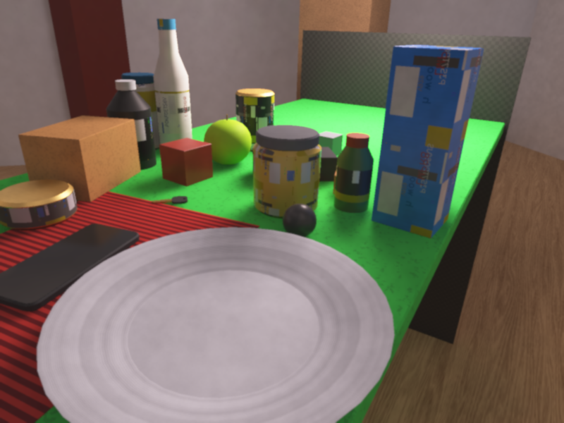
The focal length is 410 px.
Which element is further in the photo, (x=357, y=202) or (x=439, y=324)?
(x=439, y=324)

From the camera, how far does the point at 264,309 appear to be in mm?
348

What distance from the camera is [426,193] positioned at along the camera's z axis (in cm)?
46.9

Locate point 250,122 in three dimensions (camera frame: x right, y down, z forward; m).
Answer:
(-0.059, -0.168, 0.769)

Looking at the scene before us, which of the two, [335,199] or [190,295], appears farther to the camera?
[335,199]

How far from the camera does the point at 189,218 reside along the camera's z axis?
51.6cm

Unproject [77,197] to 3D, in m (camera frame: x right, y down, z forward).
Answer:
(-0.278, -0.019, 0.557)

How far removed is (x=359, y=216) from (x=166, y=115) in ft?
1.347

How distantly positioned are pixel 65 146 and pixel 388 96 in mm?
408

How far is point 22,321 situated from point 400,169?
1.325ft

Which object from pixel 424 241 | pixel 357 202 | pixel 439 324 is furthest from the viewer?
pixel 439 324

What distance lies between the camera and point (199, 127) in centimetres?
96.8

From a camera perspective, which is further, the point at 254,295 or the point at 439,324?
the point at 439,324

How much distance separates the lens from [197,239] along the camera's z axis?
42.7 centimetres

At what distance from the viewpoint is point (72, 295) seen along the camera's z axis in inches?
13.02

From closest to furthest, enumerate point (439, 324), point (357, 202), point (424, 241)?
1. point (424, 241)
2. point (357, 202)
3. point (439, 324)

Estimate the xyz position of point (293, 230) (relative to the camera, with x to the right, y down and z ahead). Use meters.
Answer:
(0.013, 0.022, 0.459)

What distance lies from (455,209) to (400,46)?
0.244m

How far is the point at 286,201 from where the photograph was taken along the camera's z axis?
507 mm

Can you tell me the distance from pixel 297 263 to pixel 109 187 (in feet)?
1.110

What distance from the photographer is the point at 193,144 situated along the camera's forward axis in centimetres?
63.1

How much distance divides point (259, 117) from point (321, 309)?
1.636 ft

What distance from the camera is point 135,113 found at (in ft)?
2.116
